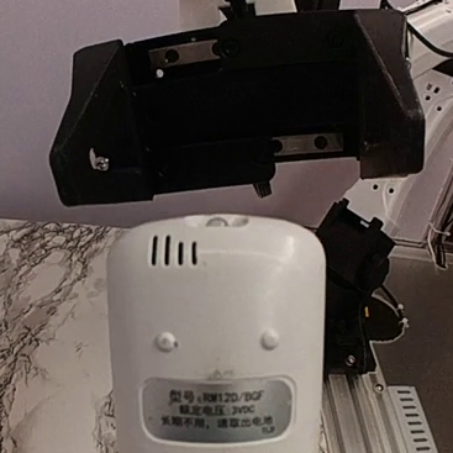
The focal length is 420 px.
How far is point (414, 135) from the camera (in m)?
0.087
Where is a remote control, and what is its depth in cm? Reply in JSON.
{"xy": [212, 373], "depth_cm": 7.3}
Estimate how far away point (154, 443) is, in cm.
7.5
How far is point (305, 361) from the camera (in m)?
0.078
